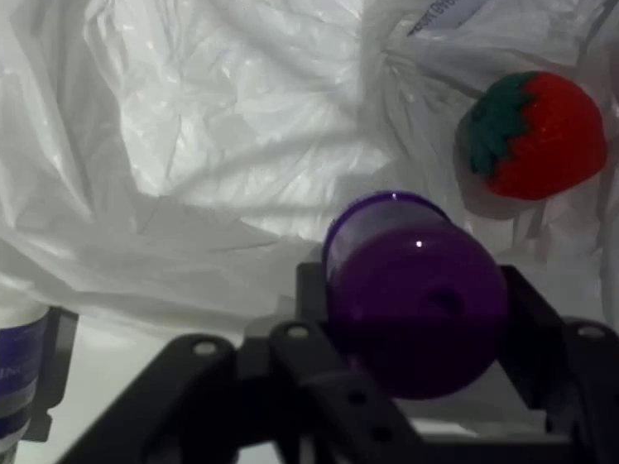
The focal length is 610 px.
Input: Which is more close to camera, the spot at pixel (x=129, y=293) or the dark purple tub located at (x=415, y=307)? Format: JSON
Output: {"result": "dark purple tub located at (x=415, y=307)"}
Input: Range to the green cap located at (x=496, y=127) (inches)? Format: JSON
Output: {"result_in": 8.3}
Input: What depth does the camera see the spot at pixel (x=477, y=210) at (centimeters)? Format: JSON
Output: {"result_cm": 24.7}
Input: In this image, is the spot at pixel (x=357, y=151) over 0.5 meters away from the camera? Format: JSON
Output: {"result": false}
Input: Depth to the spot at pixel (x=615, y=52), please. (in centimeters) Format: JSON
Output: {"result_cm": 21.1}
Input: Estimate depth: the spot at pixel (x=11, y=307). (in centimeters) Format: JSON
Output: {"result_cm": 21.8}
